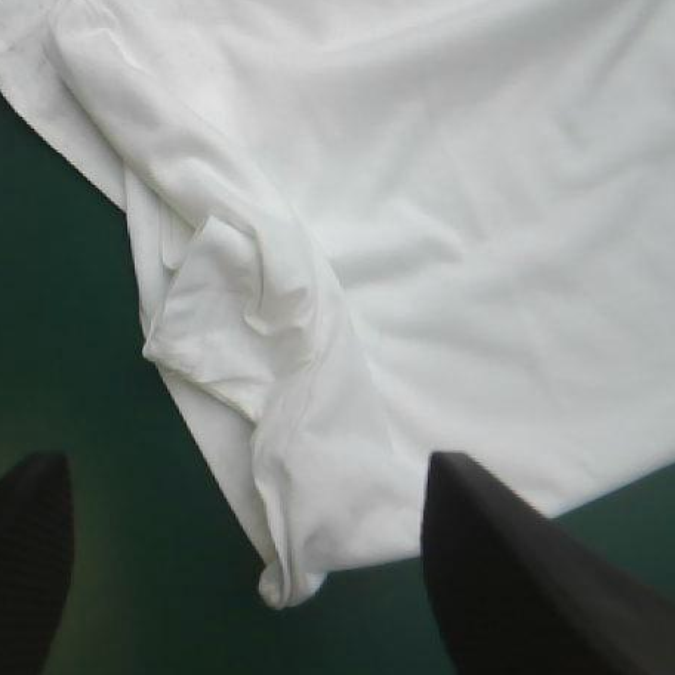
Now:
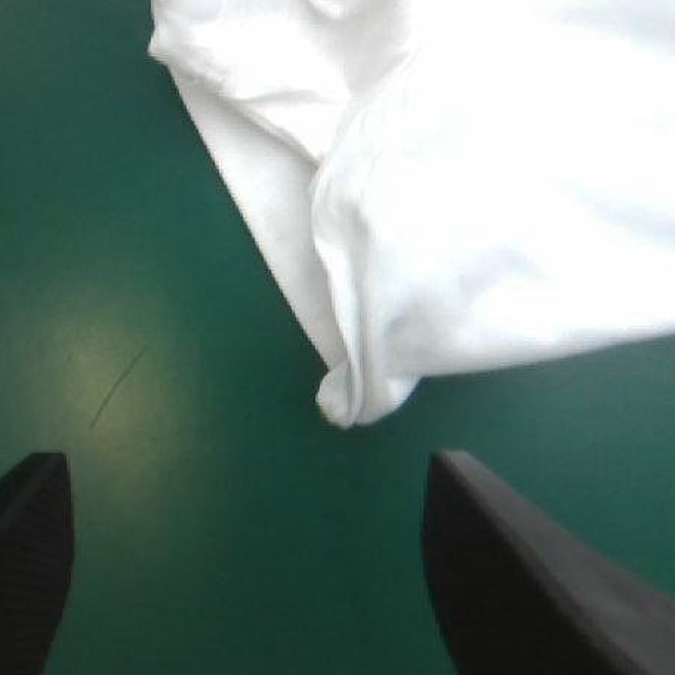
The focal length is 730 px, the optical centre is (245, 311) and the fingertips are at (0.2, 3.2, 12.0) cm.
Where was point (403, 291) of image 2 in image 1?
[314, 517]
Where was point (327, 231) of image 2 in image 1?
[263, 475]
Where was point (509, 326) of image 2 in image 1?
[384, 536]
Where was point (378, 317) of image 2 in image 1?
[298, 533]
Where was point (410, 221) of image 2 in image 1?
[317, 471]
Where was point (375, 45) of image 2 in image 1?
[289, 352]
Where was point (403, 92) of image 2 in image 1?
[308, 388]
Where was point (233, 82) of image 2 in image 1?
[198, 372]
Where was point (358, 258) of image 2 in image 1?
[284, 495]
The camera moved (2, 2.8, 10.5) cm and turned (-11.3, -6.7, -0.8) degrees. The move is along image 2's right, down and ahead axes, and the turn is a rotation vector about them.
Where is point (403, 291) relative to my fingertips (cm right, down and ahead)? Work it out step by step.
In image 1: (314, 517)
Lens distortion: small
Without the rotation = (314, 517) rotated by (11.3, 6.7, 0.8) degrees = (396, 372)
Shift in y = 372 − 291 = 81 px
Pixels from centre = 372 − 311 = 61 px
Depth = (focal length × move down − pixels from centre × move ahead) ÷ shift = (730 × 2.8 − 61 × 10.5) ÷ 81 = (2044 − 640.5) ÷ 81 = 1403.5 ÷ 81 = 17.3 cm
Right of the camera = (x − centre x) × depth ÷ focal length = (403 − 245) × 17.3 ÷ 730 = 3.7 cm
Down from the camera = (y − centre y) × depth ÷ focal length = (291 − 311) × 17.3 ÷ 730 = -0.5 cm
Offset = (right, down, depth) − fingertips = (3.7, -0.5, 17.3) − (0.2, 3.2, 12.0) = (3.5, -3.7, 5.3) cm
Is that point where the fingertips would close? no
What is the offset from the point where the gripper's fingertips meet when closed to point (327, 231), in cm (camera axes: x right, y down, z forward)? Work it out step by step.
In image 1: (263, 475)
Lens distortion: small
Without the rotation = (263, 475) rotated by (11.3, 6.7, 0.8) degrees = (347, 330)
Shift in y = 330 − 231 = 99 px
Pixels from centre = 330 − 311 = 19 px
Depth = (focal length × move down − pixels from centre × move ahead) ÷ shift = (730 × 2.8 − 19 × 10.5) ÷ 99 = (2044 − 199.5) ÷ 99 = 1844.5 ÷ 99 = 18.6 cm
Right of the camera = (x − centre x) × depth ÷ focal length = (327 − 245) × 18.6 ÷ 730 = 2.1 cm
Down from the camera = (y − centre y) × depth ÷ focal length = (231 − 311) × 18.6 ÷ 730 = -2.0 cm
Offset = (right, down, depth) − fingertips = (2.1, -2.0, 18.6) − (0.2, 3.2, 12.0) = (1.9, -5.2, 6.6) cm
Is that point where the fingertips would close? no
